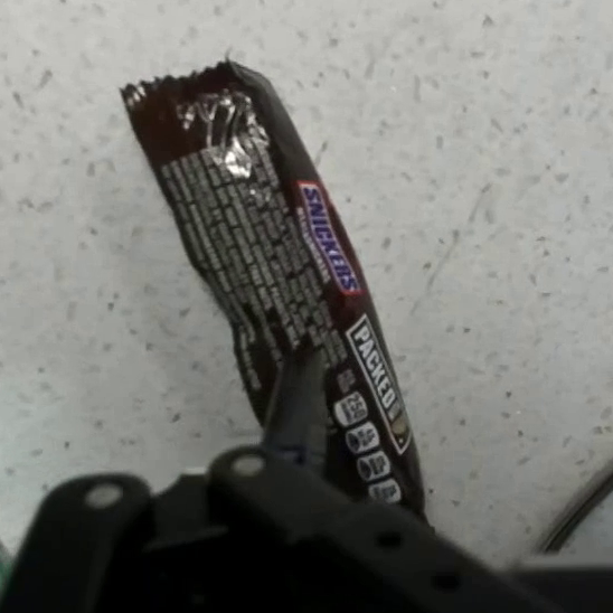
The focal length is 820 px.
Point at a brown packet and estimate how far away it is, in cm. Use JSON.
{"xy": [255, 216], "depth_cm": 18.7}
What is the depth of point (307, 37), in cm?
20.3
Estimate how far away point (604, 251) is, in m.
0.22
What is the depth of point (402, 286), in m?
0.22
